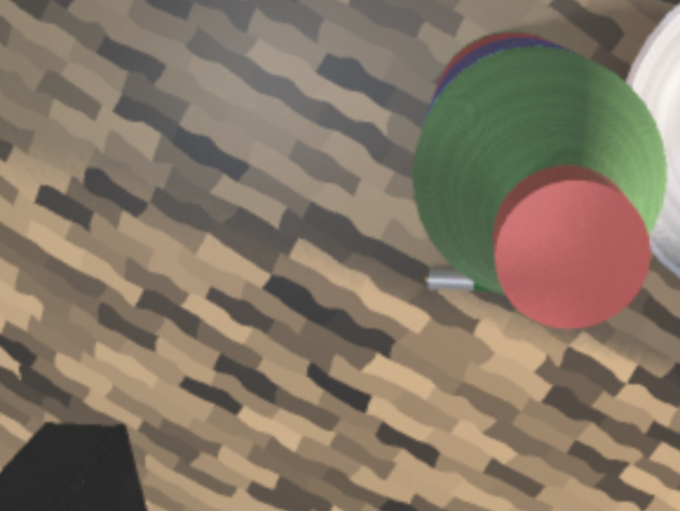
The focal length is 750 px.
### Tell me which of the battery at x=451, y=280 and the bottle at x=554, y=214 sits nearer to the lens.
the bottle

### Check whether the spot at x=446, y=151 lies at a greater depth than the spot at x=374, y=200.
no

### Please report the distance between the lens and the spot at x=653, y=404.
36.6 centimetres

